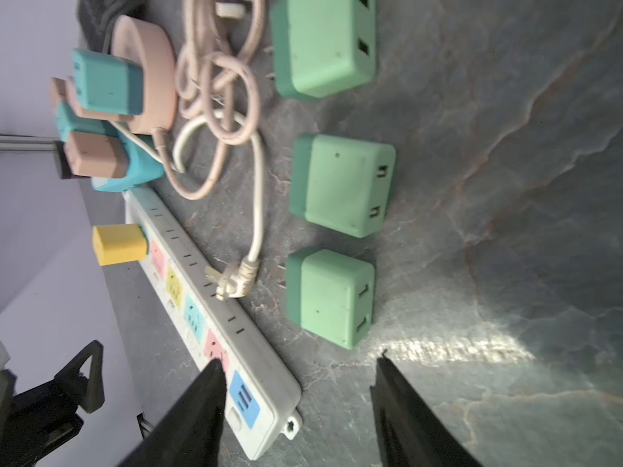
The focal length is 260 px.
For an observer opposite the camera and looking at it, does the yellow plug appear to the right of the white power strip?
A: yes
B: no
A
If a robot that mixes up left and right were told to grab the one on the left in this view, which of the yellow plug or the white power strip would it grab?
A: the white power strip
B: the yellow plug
A
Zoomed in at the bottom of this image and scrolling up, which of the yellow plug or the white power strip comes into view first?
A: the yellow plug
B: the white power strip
B
